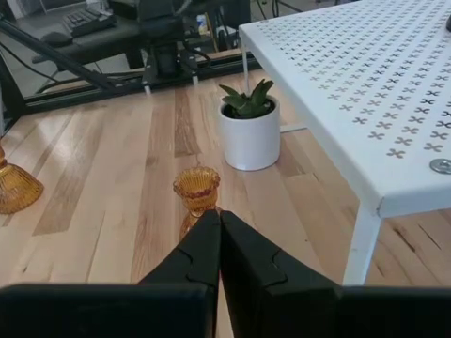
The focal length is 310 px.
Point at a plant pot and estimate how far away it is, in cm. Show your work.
Pixel: (249, 135)
Endpoints: (221, 138), (279, 130)
Apparent size = √((279 - 221)² + (138 - 130)²) = 59 px
Physical size ≈ 7.0 cm
Depth = focal length × physical size / apparent size = 310 × 7.0 / 59 = 36.8 cm
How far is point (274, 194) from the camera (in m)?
0.35
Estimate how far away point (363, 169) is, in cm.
13.1
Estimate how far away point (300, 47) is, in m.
0.27
